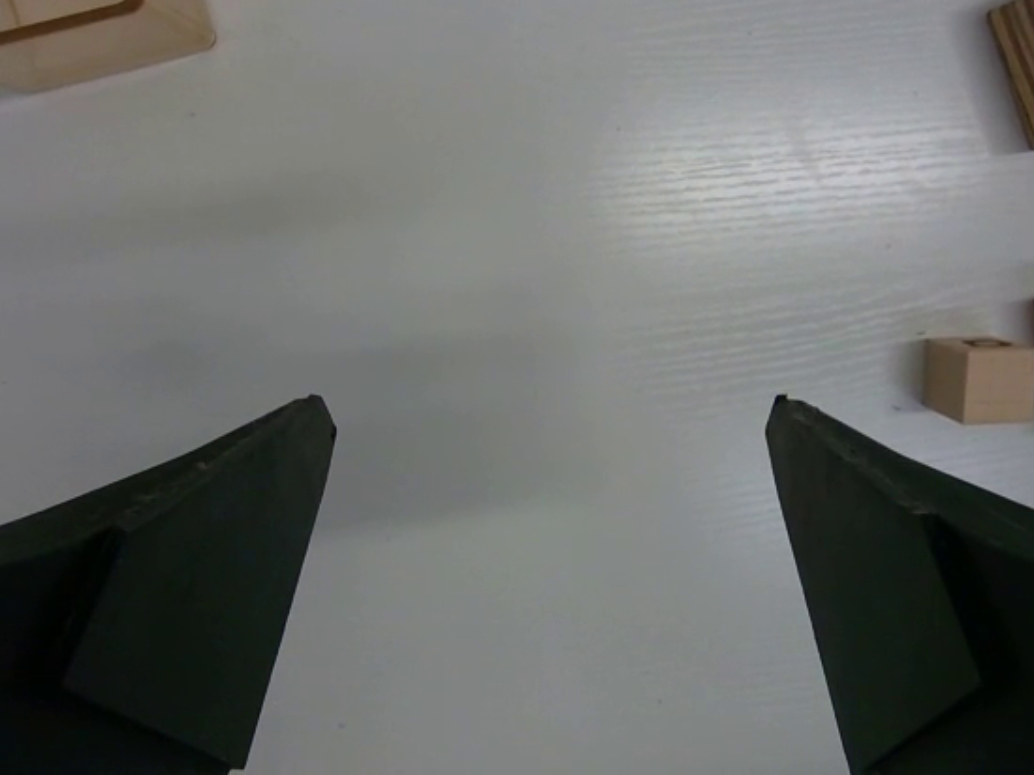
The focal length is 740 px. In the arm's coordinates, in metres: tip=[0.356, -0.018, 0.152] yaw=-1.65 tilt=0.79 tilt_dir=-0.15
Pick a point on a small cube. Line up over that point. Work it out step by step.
Small cube: pixel (982, 375)
Going straight down, the gripper lands at: (534, 339)
Error right in the picture ~ 0.171 m
Error up in the picture ~ -0.015 m
Picture right, in the arm's axes = (cos(yaw), sin(yaw)) = (cos(-1.65), sin(-1.65)) = (-0.079, -0.997)
Picture up, in the arm's axes = (-sin(yaw), cos(yaw)) = (0.997, -0.079)
Move = error right * picture right + error up * picture up = 0.171 * (-0.079, -0.997) + (-0.015) * (0.997, -0.079) = (-0.028, -0.169) m
New position = tip + move = (0.356, -0.018) + (-0.028, -0.169) = (0.328, -0.187) m
Distance to move = sqrt((-0.028)**2 + (-0.169)**2) = 0.171 m
Lined up before the move (within 0.02 m)? 0.171 >= 0.02, so no
